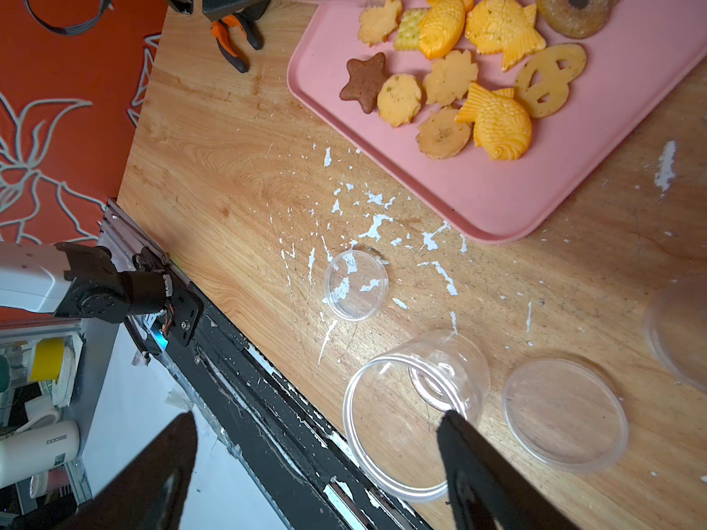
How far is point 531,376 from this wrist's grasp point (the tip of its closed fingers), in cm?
19.5

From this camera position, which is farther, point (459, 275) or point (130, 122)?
point (130, 122)

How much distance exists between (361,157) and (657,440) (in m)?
0.284

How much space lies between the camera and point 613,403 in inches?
8.15

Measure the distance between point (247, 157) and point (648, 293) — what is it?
1.311 ft

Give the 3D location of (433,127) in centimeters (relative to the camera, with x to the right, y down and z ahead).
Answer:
(6.4, -10.7, 25.5)

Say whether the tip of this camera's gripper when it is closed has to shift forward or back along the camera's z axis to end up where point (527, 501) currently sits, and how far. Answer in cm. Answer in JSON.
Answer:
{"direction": "back", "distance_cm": 2.7}

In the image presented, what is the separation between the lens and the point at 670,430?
0.202 meters

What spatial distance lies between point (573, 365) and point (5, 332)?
0.925m

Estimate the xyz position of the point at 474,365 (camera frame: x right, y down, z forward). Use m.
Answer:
(0.092, 0.073, 0.247)

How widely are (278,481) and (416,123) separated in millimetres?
383

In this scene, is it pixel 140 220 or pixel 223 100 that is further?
pixel 140 220

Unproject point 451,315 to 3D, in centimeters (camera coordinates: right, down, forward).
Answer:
(7.9, 3.9, 25.9)

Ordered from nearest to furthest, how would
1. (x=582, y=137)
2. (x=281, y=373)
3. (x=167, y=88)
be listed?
(x=582, y=137)
(x=281, y=373)
(x=167, y=88)

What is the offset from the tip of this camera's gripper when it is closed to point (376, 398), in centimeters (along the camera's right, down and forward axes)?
(3.1, 6.7, 18.9)

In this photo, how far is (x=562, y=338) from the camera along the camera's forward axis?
0.226 m

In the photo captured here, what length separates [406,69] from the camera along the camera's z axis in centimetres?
28.5

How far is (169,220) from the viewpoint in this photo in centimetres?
46.8

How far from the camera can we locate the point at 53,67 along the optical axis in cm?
44.6

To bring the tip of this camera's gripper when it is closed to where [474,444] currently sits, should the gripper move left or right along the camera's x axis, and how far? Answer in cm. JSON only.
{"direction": "right", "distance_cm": 4.3}

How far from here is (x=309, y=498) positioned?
315 millimetres

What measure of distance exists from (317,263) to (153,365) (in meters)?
0.363

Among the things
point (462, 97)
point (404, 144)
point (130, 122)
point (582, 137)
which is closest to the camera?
point (582, 137)

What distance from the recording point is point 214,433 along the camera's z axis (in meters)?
0.387

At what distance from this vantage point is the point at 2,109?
419 mm

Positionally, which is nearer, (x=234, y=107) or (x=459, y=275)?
(x=459, y=275)

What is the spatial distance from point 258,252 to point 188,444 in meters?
0.298
